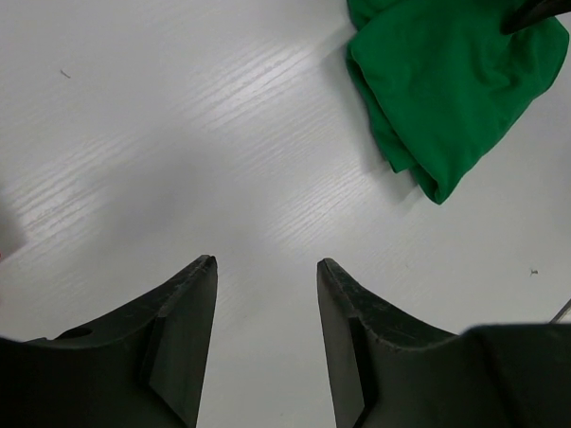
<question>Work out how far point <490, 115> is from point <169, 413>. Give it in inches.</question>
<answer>12.5 in.</answer>
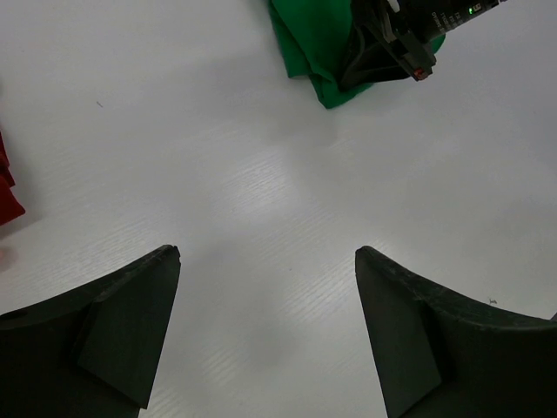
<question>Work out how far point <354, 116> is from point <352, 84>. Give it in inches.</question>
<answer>1.6 in.</answer>
